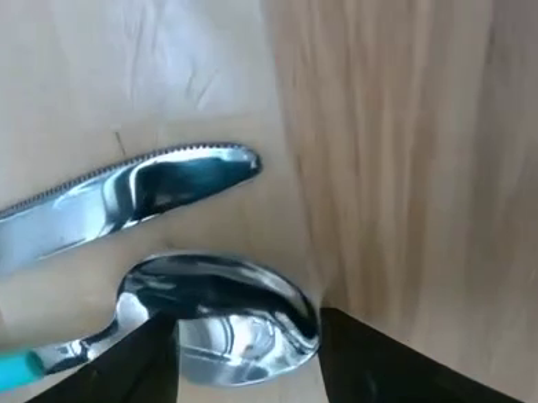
I need to line up with the cream-handled knife @ column 92, row 219. How far sideways? [cm] left by 4.1
In the image seen by the wrist camera, must the arm shift upward or downward to aim at the cream-handled knife @ column 92, row 219? up
Quick one: lateral offset from the jaws to the teal-handled spoon @ column 223, row 310? [cm] left by 0.7
Give the vertical distance between the gripper's pointing direction and the teal-handled spoon @ column 223, row 310 in the hand-mounted camera view. [cm] up by 0.4
how far forward along the tool axis is the cream-handled knife @ column 92, row 219 relative to the finger tips
[cm] 1.6
